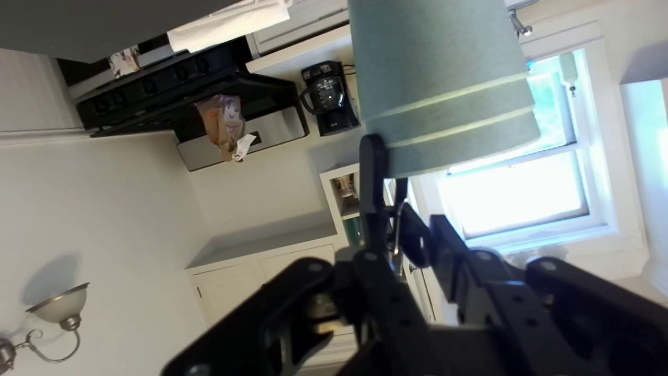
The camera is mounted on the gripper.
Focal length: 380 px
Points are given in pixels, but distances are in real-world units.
Between the spot at pixel (431, 147) and the spot at pixel (200, 78), the distance is 1.6 m.
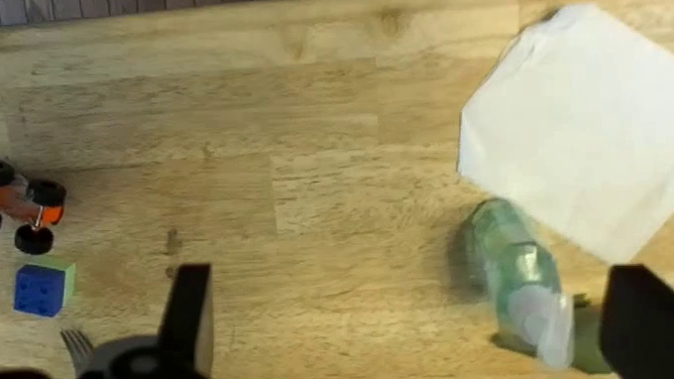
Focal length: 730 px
Between the spot at pixel (673, 156) and the spot at pixel (183, 188), the distance is 0.4 m.
